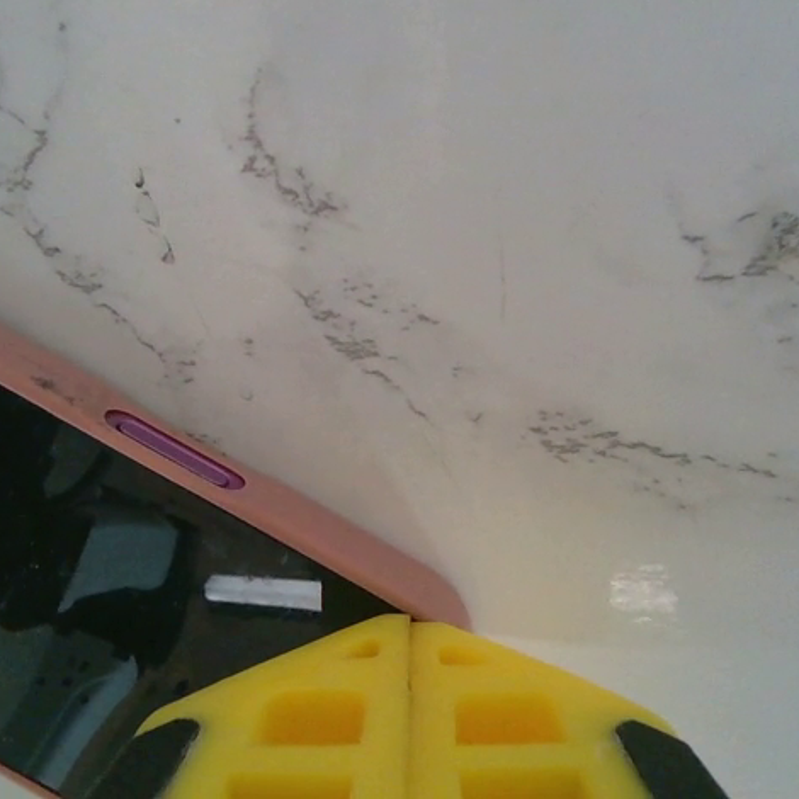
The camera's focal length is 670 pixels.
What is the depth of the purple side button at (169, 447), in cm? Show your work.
Physical size ≈ 2.0 cm
Endpoints: (108, 413), (240, 487)
Size in the image = √((240 − 108)² + (487 − 413)²) = 151 px
Depth = focal length × physical size / size in the image = 670 × 2.0 / 151 = 8.9 cm
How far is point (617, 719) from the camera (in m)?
0.064
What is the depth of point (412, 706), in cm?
6.8
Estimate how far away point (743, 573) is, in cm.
8.5
